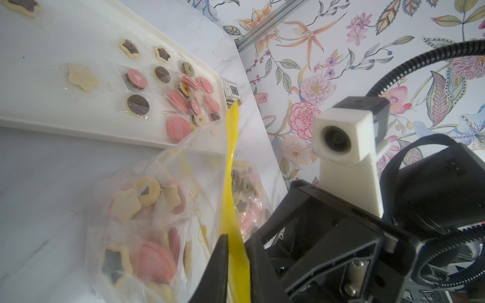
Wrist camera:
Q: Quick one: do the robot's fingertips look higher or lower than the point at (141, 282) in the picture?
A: Higher.
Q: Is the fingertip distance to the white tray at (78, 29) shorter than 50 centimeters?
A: Yes.
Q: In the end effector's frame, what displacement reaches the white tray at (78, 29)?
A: 21.7 centimeters left, 11.8 centimeters up, 20.8 centimeters forward.
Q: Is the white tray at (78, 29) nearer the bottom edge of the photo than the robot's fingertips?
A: No.
